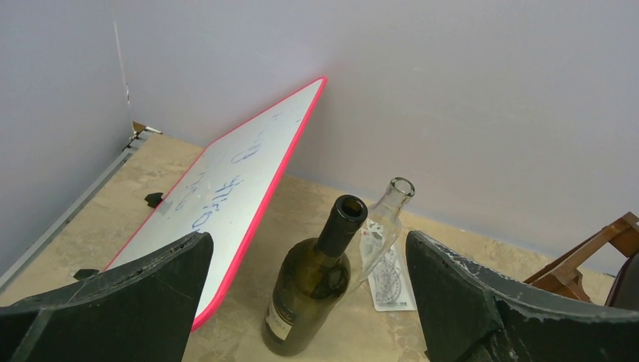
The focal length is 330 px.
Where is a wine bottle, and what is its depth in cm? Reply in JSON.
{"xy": [311, 284], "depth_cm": 32.1}
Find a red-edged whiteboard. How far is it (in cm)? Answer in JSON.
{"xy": [216, 201], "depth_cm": 36.5}
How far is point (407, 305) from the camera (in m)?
0.551
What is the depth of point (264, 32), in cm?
49.3
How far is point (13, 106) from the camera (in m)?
0.395
